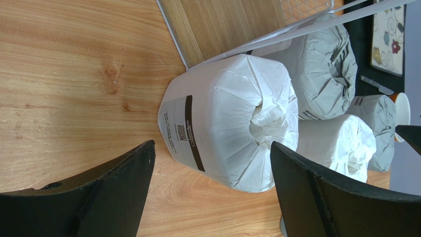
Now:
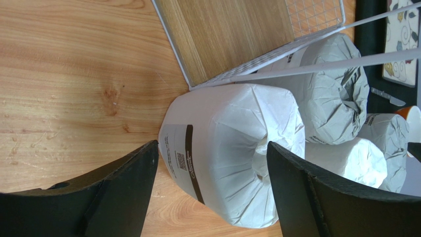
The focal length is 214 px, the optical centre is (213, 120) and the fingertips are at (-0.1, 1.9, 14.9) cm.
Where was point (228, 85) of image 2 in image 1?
[224, 59]
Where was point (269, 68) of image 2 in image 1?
[262, 50]
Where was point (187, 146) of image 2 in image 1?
[187, 116]
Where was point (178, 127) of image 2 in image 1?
[177, 101]
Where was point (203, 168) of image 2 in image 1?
[203, 133]
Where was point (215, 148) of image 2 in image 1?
[214, 111]
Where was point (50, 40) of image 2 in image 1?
[51, 18]
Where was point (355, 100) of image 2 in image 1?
[344, 76]
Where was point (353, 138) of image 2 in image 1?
[343, 113]
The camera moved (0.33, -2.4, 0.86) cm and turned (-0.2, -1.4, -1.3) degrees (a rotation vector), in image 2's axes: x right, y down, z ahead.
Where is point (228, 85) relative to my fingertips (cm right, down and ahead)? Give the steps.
Same point in image 1: (224, 59)
Lens distortion: small
With the camera's turn undone = (224, 59) rotated by (0.2, 1.4, 1.3) degrees = (231, 58)
Disparity in y = 58 - 85 = -27 px
Pixels from centre = 58 - 120 = -62 px
Depth = (focal length × move down - pixels from centre × move ahead) / disparity = (214 × (-2.4) - (-62) × 0.86) / (-27) = (-513.6 - (-53.32)) / (-27) = -460.28 / (-27) = 17.0 cm
Right of the camera = (x - centre x) × depth / focal length = (228 - 213) × 17.0 / 214 = 1.2 cm
Down from the camera = (y - centre y) × depth / focal length = (85 - 120) × 17.0 / 214 = -2.8 cm
From the fingertips = (right, down, depth) - fingertips = (1.2, -2.8, 17.0) - (-0.1, 1.9, 14.9) = (1.3, -4.7, 2.1) cm
Between the fingers? no
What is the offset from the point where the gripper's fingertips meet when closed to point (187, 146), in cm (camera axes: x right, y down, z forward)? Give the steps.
Same point in image 1: (187, 116)
Lens distortion: small
With the camera's turn undone = (187, 116) rotated by (0.2, 1.4, 1.3) degrees = (192, 115)
Disparity in y = 115 - 146 = -31 px
Pixels from centre = 115 - 120 = -5 px
Depth = (focal length × move down - pixels from centre × move ahead) / disparity = (214 × (-2.4) - (-5) × 0.86) / (-31) = (-513.6 - (-4.3)) / (-31) = -509.3 / (-31) = 16.4 cm
Right of the camera = (x - centre x) × depth / focal length = (187 - 213) × 16.4 / 214 = -2.0 cm
Down from the camera = (y - centre y) × depth / focal length = (146 - 120) × 16.4 / 214 = 2.0 cm
From the fingertips = (right, down, depth) - fingertips = (-2.0, 2.0, 16.4) - (-0.1, 1.9, 14.9) = (-1.9, 0.1, 1.5) cm
Between the fingers? maybe
